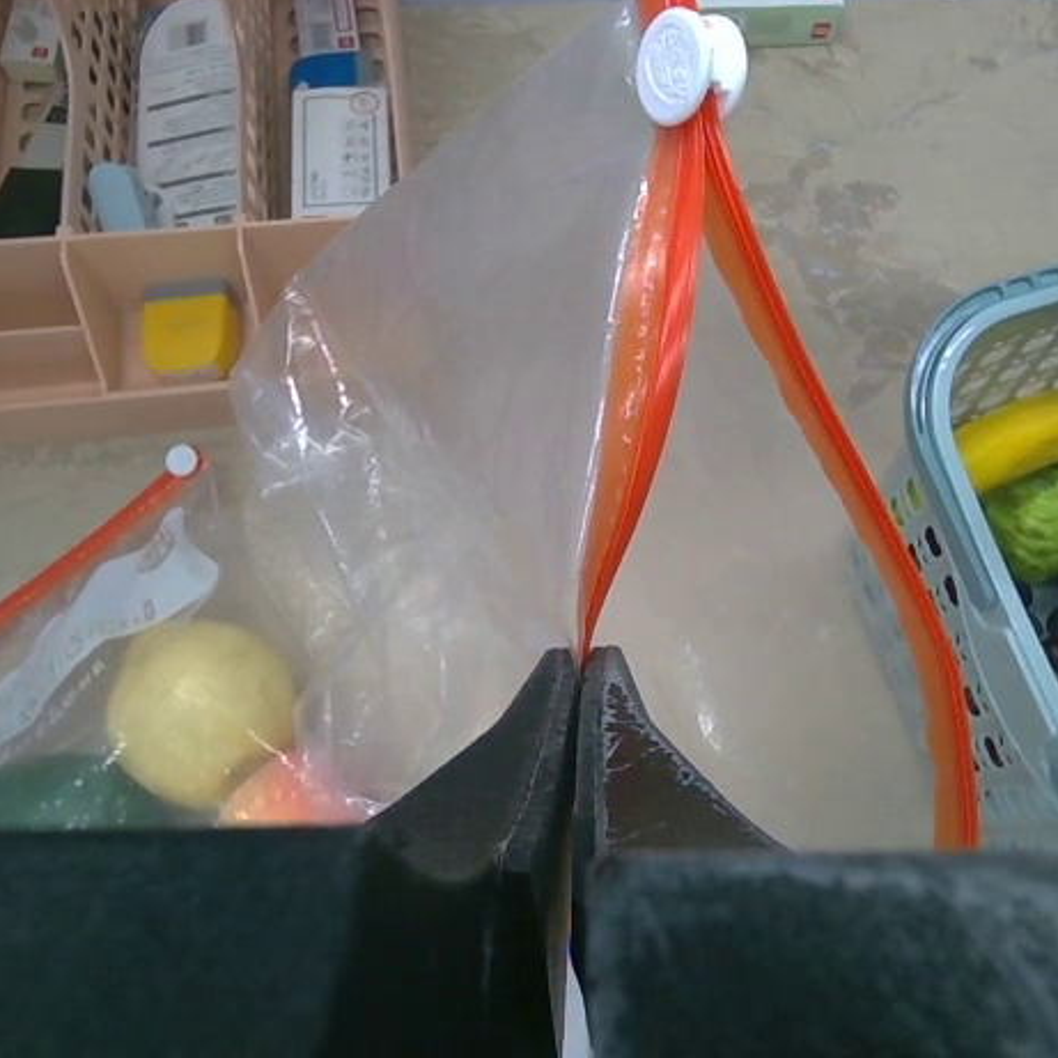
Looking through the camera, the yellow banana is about 42 centimeters away.
